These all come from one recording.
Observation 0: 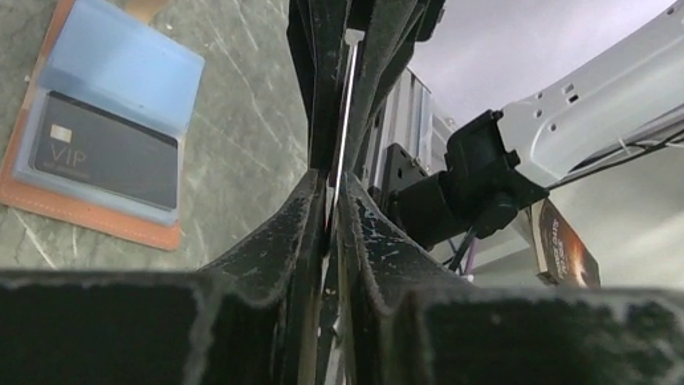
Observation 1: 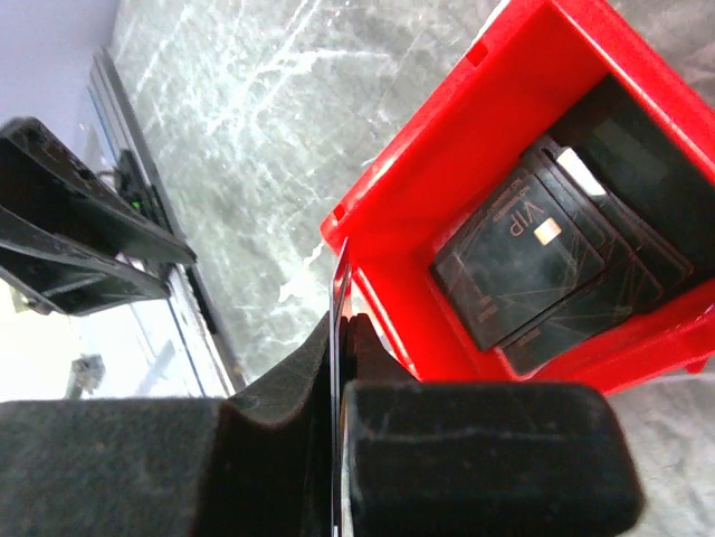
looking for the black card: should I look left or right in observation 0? left
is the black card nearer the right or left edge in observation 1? right
